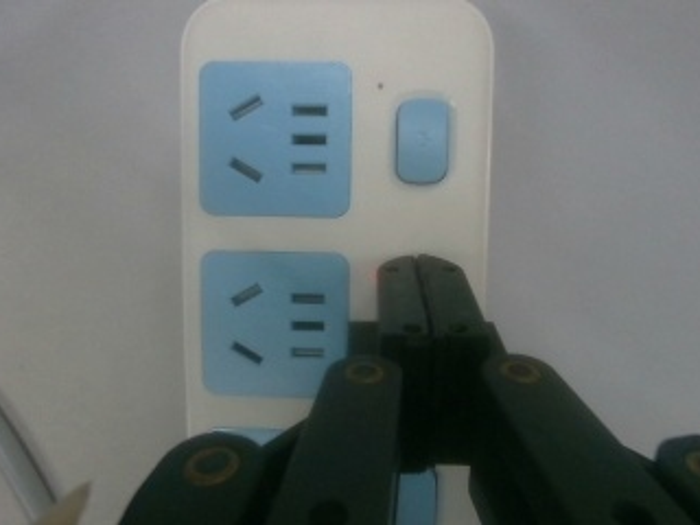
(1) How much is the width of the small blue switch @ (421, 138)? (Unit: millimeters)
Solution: 11 millimeters
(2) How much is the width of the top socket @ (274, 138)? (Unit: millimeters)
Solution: 34 millimeters
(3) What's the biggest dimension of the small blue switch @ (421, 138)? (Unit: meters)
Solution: 0.018 meters
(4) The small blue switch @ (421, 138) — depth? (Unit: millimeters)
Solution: 104 millimeters
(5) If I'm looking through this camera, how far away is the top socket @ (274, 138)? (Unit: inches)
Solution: 4.2 inches
